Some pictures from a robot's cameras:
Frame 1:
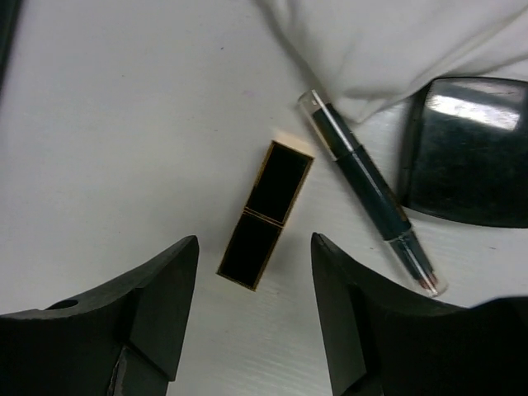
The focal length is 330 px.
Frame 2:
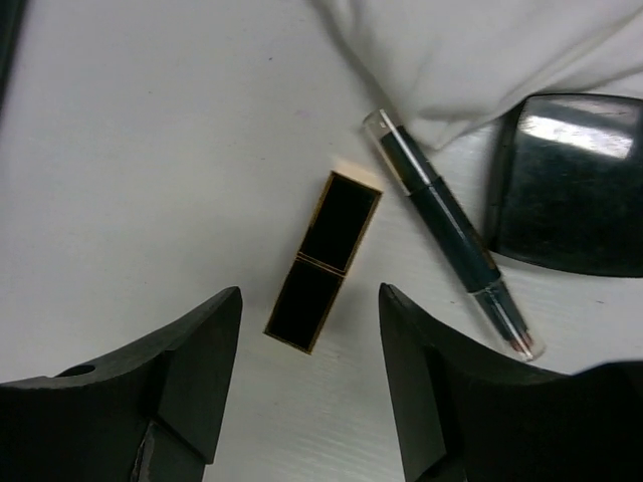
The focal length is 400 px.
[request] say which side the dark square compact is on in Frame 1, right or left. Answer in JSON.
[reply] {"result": "right"}
